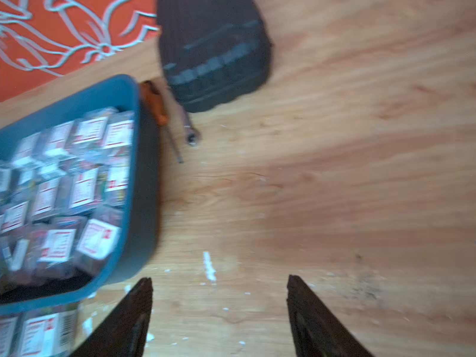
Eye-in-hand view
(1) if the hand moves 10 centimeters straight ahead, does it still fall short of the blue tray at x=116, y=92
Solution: Yep.
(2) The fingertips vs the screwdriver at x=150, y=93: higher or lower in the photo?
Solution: Lower.
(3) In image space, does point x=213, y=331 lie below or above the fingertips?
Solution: Below.
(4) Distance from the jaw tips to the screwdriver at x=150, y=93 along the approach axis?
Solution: Approx. 26.8 centimeters.
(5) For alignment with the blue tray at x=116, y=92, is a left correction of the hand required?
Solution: Yep.
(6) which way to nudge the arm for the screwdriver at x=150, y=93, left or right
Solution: Left.
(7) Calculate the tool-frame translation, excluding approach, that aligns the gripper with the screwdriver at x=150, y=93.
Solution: Left 11.3 centimeters; up 5.4 centimeters.
